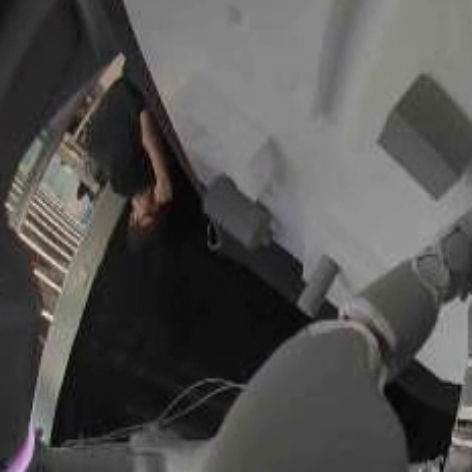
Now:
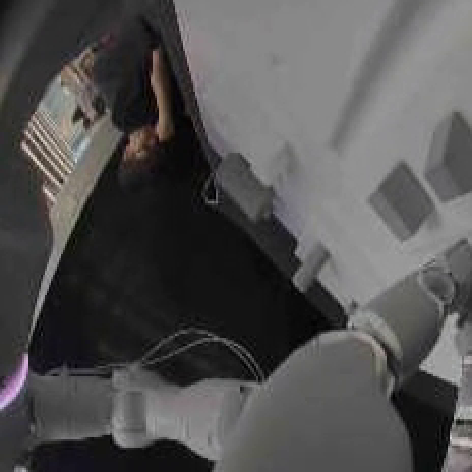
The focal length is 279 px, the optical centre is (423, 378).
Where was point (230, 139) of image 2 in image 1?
[211, 159]
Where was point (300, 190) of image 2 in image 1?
[294, 197]
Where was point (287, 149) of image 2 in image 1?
[271, 146]
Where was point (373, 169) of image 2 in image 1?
[379, 122]
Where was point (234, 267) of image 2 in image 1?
[248, 311]
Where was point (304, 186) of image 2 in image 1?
[298, 189]
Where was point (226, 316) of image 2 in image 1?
[245, 361]
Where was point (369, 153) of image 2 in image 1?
[371, 97]
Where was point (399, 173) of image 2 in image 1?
[422, 96]
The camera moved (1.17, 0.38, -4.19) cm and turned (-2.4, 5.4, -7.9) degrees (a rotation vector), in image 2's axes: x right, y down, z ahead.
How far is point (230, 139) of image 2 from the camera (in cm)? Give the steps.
In image 1: (211, 159)
Lens distortion: too large to triangulate
Depth by eye ≈ 16.6 cm
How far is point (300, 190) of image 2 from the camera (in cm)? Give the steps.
In image 1: (294, 197)
Lens distortion: too large to triangulate
Depth by eye ≈ 19.3 cm
